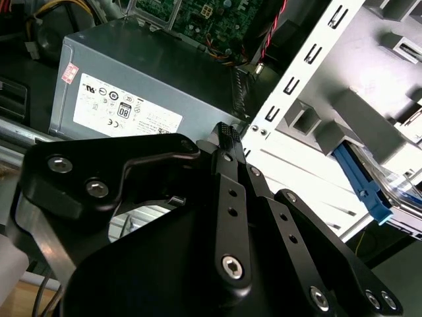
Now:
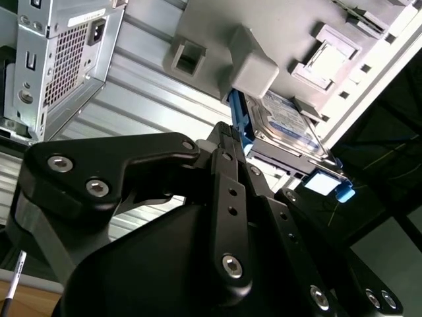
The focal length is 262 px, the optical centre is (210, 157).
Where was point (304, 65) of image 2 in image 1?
[401, 123]
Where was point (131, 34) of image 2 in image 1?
hidden
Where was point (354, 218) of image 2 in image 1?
[383, 237]
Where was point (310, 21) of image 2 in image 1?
[411, 87]
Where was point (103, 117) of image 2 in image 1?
hidden
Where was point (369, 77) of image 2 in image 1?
out of view
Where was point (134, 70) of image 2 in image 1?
hidden
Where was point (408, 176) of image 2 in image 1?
out of view
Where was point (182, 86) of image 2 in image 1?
[282, 136]
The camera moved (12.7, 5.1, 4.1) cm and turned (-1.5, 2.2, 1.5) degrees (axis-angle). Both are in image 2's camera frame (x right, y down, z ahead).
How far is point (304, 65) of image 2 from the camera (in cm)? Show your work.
In image 1: (401, 123)
Lens distortion: small
Without the rotation = (401, 123) rotated by (1.5, -2.2, -1.5) degrees = (386, 112)
Disparity in x = 386 - 304 = 82 px
Pixels from centre = 386 - 210 = 176 px
Depth = (focal length · move right - pixels from centre · move ahead) / disparity = (262 · 12.7 - 176 · 4.1) / 82 = (3327.4 - 721.6) / 82 = 2605.8 / 82 = 31.8 cm
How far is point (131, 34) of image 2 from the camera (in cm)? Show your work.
In image 1: hidden, so can't triangulate
Depth ≈ 30.9 cm
